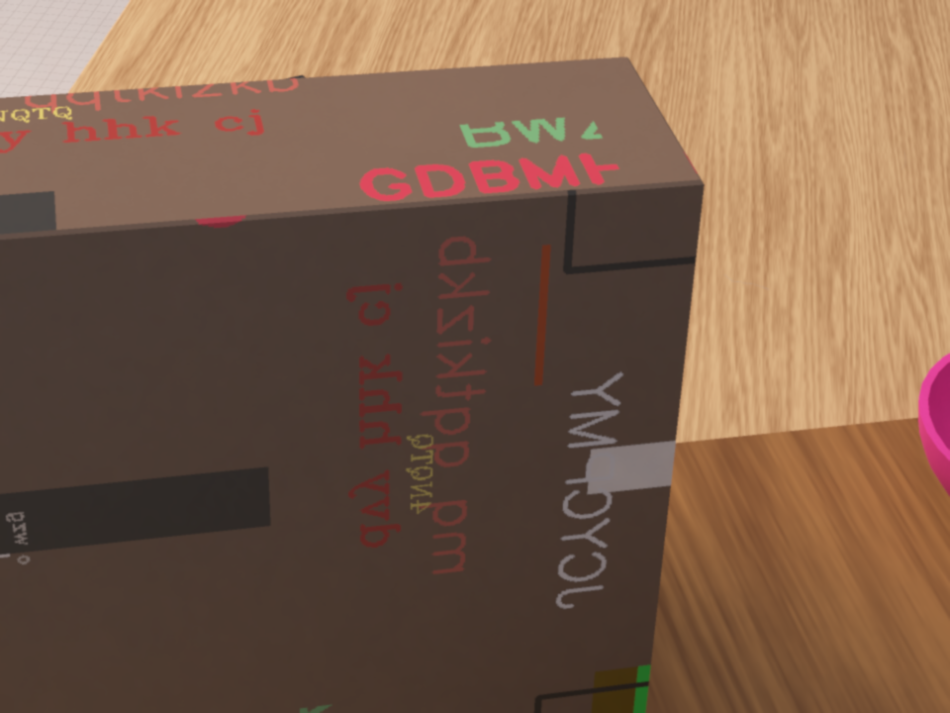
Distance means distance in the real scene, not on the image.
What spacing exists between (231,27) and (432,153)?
1.776 ft

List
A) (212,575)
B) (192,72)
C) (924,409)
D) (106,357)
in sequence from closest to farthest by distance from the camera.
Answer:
(106,357), (212,575), (924,409), (192,72)

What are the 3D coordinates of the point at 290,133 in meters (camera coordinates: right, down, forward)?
(-0.040, -0.049, 0.421)

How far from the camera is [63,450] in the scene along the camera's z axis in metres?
0.41

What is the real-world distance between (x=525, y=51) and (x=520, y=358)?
516 millimetres

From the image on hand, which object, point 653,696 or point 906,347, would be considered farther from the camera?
point 906,347

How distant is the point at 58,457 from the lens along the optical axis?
1.364 feet

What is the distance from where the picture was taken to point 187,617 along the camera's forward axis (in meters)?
0.45

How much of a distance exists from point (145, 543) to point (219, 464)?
2.6cm

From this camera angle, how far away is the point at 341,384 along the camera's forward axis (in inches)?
16.53

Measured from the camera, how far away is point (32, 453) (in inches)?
16.29

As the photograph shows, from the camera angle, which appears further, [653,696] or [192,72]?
[192,72]

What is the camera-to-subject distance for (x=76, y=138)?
16.39 inches

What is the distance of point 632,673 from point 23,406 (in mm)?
173

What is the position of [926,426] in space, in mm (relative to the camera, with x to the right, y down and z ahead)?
(145, 22, 622)

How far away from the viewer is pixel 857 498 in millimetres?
648

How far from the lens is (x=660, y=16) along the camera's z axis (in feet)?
3.14

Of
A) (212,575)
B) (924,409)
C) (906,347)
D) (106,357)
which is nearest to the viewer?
(106,357)

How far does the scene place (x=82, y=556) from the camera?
432mm

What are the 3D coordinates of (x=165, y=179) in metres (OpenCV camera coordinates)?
(-0.064, -0.037, 0.403)

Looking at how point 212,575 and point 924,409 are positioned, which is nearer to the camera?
point 212,575

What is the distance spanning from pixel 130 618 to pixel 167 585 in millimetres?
13

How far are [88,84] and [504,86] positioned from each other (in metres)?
0.48
